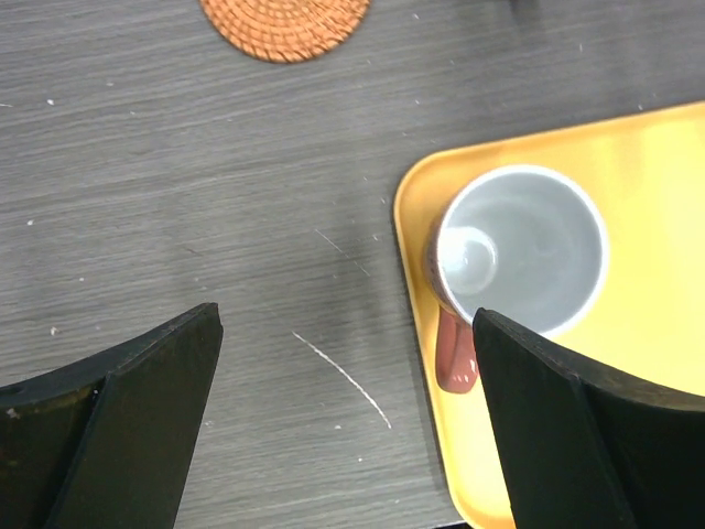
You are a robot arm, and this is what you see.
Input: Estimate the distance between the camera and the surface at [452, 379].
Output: 188 mm.
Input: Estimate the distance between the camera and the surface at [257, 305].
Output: 253 mm.
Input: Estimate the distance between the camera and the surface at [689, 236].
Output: 258 mm.
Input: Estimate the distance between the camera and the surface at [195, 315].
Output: 128 mm.
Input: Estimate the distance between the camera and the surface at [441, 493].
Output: 253 mm.
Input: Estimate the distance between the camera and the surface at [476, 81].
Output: 260 mm.
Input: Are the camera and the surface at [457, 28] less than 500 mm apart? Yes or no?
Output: Yes.
